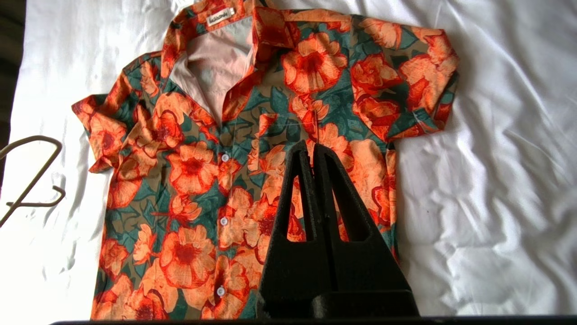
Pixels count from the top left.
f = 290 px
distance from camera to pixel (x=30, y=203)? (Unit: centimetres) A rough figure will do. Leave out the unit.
59

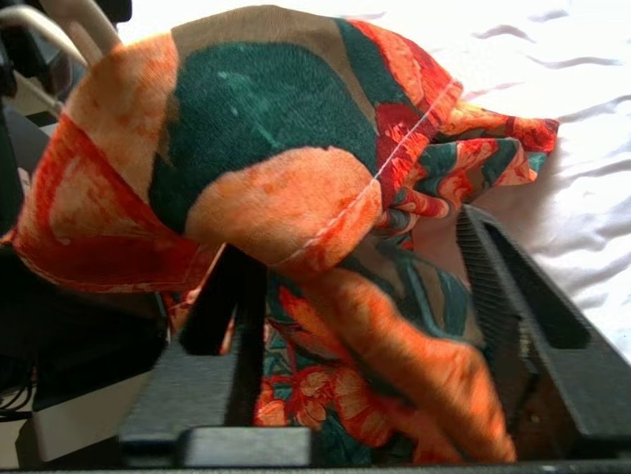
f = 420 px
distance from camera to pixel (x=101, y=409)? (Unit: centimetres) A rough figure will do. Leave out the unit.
45

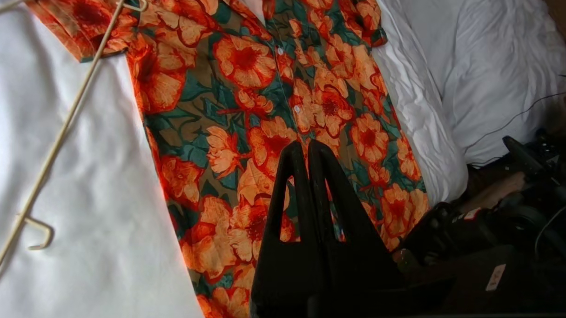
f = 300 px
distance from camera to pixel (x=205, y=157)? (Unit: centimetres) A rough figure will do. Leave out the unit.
39

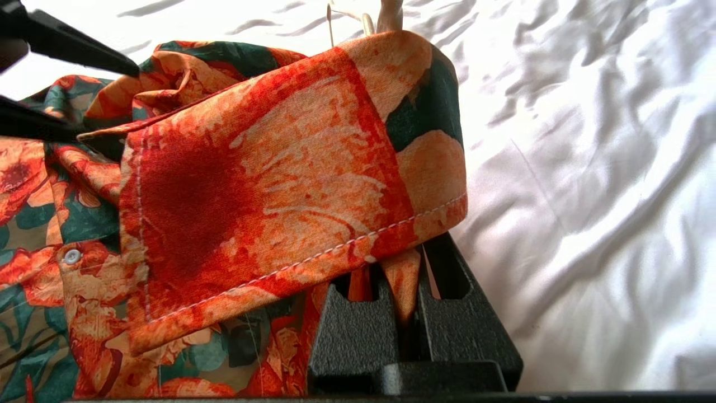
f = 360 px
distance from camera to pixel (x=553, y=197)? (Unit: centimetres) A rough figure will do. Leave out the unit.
28

